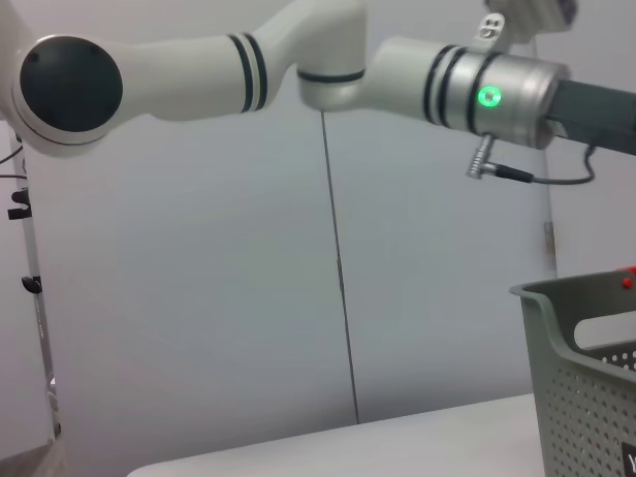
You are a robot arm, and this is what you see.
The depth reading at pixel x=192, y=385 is 34.9 inches.
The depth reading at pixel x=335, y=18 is 18.7 inches.
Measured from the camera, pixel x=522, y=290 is 19.2 inches away.
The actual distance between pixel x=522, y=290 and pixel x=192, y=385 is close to 21.5 inches.
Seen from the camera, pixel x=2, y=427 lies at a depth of 108.6 inches.
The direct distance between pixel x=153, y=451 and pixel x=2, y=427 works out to 88.9 inches.
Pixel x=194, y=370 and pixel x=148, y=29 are 18.6 inches apart.
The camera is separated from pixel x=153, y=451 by 34.8 inches.
